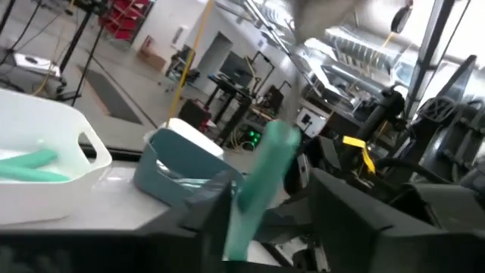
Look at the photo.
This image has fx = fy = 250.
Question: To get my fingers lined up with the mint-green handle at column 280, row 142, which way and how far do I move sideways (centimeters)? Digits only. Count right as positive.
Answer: +0.4

